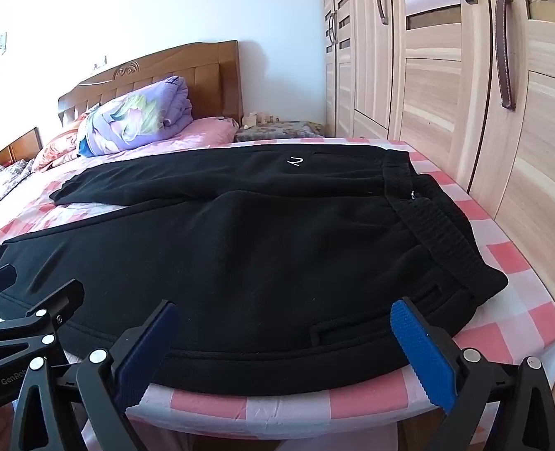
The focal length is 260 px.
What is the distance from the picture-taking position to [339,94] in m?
1.24

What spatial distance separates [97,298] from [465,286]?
13.86 inches

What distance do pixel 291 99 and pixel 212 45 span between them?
27.80 inches

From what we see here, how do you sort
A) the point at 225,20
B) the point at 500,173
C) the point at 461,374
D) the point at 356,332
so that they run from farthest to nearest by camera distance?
the point at 225,20 → the point at 500,173 → the point at 356,332 → the point at 461,374

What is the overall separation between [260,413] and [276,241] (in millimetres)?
164

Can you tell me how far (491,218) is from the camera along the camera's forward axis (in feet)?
0.95

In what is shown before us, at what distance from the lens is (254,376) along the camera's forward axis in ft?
0.49

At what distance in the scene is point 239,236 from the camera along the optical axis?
26.6 cm

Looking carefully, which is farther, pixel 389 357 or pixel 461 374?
pixel 389 357

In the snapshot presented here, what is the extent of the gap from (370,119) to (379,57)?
249 mm

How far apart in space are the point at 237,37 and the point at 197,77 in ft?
1.35

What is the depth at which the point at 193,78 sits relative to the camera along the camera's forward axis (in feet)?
4.85

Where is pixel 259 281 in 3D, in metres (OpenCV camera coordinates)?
(-0.016, 0.049, 0.216)

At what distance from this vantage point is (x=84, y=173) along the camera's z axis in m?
0.50

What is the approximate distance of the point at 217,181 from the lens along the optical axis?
358 mm

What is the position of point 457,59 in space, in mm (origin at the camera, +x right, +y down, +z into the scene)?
(321, -304, 299)

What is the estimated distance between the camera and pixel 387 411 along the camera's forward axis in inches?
4.98

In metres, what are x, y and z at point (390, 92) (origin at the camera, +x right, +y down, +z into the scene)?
(0.327, -0.394, 0.627)

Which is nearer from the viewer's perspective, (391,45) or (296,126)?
(391,45)

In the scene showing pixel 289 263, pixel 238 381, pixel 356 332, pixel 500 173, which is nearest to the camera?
pixel 238 381

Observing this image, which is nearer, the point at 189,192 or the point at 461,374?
the point at 461,374

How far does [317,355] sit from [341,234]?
131 millimetres

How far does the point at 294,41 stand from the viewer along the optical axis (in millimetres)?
1449
